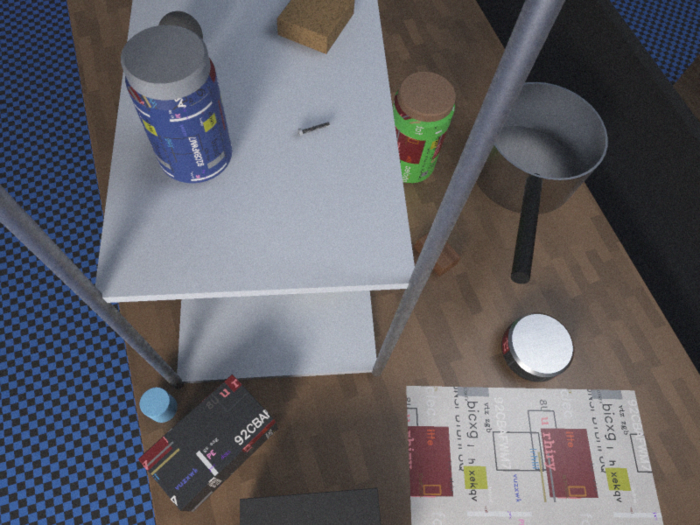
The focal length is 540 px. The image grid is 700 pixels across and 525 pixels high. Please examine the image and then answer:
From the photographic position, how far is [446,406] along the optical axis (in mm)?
675

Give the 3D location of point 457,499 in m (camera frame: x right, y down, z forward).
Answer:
(0.125, 0.275, 0.630)

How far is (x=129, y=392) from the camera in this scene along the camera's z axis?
1.450m

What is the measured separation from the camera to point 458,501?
24.76 inches

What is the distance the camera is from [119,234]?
1.407ft

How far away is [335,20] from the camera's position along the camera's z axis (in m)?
0.516

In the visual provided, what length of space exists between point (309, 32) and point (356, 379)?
0.405 metres

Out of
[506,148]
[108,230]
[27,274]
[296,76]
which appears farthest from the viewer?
[27,274]

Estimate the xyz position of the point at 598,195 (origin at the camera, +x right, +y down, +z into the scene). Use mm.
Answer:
(436, -117, 948)

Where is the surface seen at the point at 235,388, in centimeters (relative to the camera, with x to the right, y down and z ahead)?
(-12.6, 13.8, 59.7)

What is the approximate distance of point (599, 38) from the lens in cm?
84.9

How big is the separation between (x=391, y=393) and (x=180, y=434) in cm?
25.4

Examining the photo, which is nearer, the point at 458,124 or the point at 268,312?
the point at 268,312

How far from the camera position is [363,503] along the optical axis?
555 mm

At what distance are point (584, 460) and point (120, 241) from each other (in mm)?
580

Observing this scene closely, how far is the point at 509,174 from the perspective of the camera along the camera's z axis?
0.742 meters

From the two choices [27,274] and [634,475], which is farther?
[27,274]

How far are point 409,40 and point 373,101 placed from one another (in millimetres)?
503

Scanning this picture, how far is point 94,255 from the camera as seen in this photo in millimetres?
1612

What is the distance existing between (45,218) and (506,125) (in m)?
1.422

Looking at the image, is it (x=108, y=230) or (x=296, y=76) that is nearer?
(x=108, y=230)

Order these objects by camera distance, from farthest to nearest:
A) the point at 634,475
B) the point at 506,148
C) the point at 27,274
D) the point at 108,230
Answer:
the point at 27,274 > the point at 506,148 > the point at 634,475 > the point at 108,230

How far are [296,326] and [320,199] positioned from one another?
0.918 ft
